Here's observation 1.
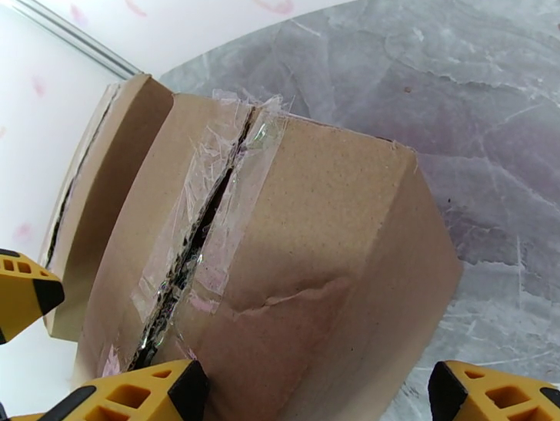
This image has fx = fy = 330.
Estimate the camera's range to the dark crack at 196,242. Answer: 10.5 centimetres.
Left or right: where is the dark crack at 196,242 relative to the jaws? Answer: Left, as far as I can tell.
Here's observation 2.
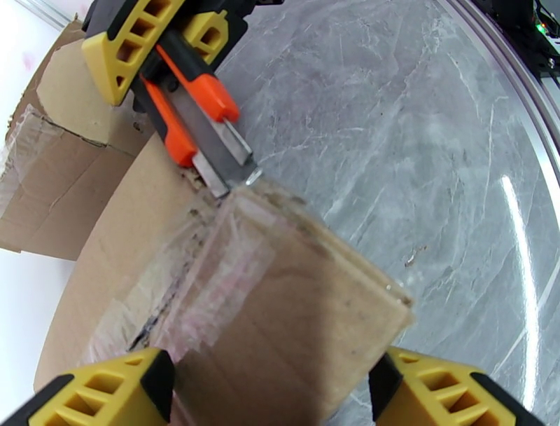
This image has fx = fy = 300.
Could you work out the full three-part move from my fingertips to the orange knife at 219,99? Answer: Estimate: 2.0 centimetres left, 7.7 centimetres up and 4.4 centimetres forward.
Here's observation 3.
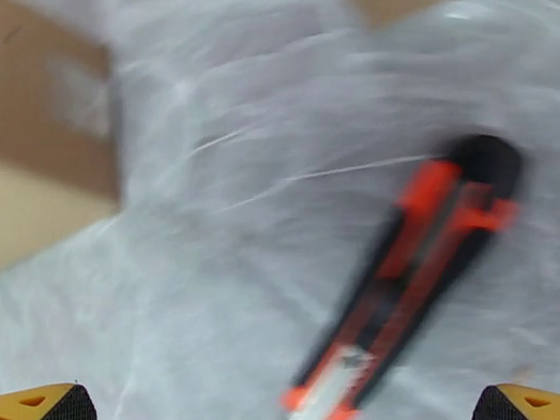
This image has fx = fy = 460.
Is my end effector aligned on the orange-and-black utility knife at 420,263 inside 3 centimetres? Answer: Nope.
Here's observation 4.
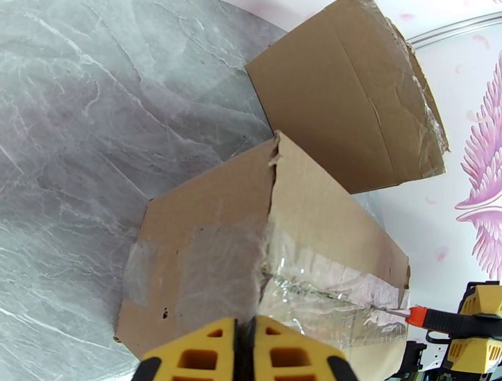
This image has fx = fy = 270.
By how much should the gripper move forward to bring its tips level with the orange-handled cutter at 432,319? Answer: The orange-handled cutter at 432,319: 1.4 centimetres.
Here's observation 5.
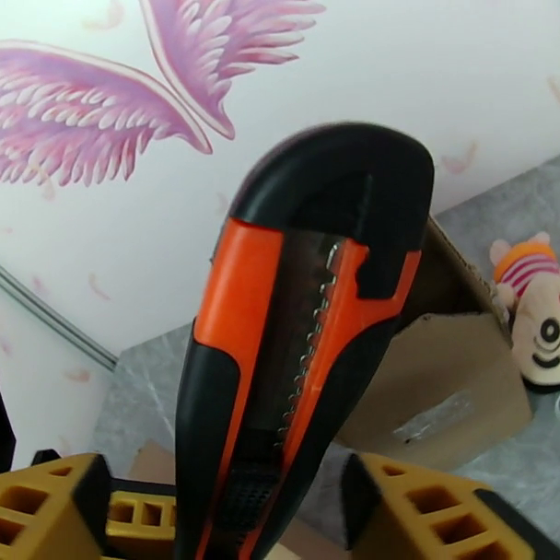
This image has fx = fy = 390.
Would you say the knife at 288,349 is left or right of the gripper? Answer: right
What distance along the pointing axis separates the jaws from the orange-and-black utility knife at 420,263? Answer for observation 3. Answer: 7.8 centimetres from the fingertips.
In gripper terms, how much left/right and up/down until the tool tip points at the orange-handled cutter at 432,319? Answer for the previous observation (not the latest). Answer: The move is 12.4 centimetres right and 4.7 centimetres down.
